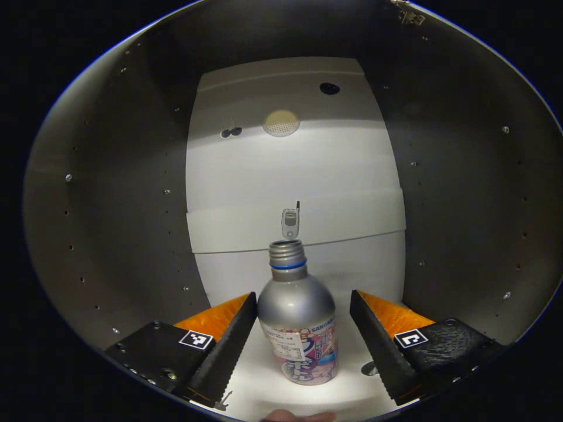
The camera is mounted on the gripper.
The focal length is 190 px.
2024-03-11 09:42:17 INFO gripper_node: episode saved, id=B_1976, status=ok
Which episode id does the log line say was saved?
B_1976

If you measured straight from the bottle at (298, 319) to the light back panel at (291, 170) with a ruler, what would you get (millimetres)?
The light back panel at (291, 170) lies at a distance from the bottle at (298, 319) of about 193 mm.

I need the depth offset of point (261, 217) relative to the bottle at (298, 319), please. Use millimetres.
The extra depth of point (261, 217) over the bottle at (298, 319) is 129 mm.

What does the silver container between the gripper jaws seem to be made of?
It seems to be made of metal, probably aluminium.

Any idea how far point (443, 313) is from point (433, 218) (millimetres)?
The real-world distance between point (443, 313) and point (433, 218) is approximately 132 mm.

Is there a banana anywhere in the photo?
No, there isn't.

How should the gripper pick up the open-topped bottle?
Grip its body gently and keep it upright.

